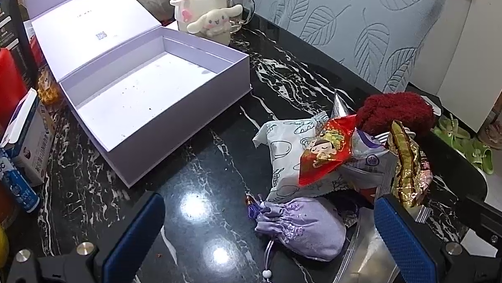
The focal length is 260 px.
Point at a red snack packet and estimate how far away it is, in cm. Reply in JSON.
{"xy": [329, 150], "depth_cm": 19.6}
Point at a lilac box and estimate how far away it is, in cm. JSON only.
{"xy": [142, 85], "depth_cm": 38.1}
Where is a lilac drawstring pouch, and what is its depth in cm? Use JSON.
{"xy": [306, 226], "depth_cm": 19.0}
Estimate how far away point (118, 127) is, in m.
0.310
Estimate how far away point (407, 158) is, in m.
0.216
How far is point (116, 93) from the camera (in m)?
0.364
